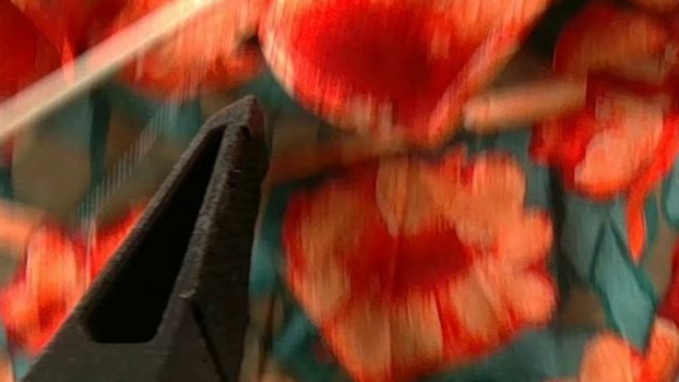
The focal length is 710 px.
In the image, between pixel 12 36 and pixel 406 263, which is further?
pixel 406 263

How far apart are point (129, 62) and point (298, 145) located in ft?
0.201

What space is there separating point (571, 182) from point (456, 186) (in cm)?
4.2

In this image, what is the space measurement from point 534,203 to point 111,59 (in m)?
0.149

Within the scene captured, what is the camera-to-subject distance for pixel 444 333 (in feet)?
0.931

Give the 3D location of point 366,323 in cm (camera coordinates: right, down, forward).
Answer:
(1.2, 5.2, 28.1)

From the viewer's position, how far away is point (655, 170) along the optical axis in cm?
24.6

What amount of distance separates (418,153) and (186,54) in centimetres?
8.2

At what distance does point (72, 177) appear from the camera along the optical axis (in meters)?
0.212

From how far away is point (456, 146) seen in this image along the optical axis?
241 millimetres

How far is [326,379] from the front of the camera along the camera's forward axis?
30.2 centimetres

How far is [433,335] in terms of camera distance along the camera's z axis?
11.18 inches

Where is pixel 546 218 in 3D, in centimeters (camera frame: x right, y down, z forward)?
(7.8, 1.1, 25.7)

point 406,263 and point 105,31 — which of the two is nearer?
point 105,31

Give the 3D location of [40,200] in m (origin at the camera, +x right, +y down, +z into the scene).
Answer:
(-0.083, 0.002, 0.214)

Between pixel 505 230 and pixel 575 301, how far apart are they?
1.83 inches

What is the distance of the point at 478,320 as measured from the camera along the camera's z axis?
280mm

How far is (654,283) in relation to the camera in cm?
26.4

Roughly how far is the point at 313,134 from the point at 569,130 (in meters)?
0.089

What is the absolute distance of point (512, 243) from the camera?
0.262 m

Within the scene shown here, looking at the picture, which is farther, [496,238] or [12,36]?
[496,238]
